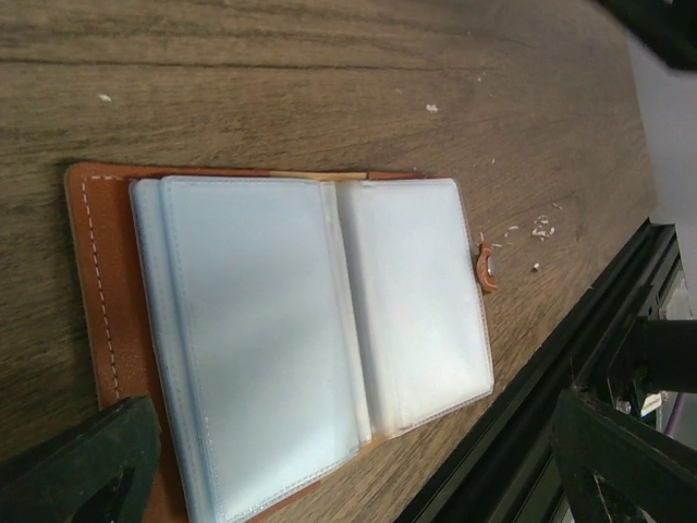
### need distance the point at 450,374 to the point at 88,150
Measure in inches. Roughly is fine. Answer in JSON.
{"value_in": 6}

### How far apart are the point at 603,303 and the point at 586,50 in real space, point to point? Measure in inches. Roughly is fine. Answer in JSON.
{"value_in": 10}

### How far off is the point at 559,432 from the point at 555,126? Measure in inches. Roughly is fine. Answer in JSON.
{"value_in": 12}

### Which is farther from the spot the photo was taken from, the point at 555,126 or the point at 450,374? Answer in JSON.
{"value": "point at 555,126"}

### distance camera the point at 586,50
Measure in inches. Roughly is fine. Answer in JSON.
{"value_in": 16}

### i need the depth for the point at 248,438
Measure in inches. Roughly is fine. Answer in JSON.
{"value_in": 5}

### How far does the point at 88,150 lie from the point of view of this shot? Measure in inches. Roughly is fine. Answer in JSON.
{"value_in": 4}

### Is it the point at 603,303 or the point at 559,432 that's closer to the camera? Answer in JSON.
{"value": "point at 559,432"}

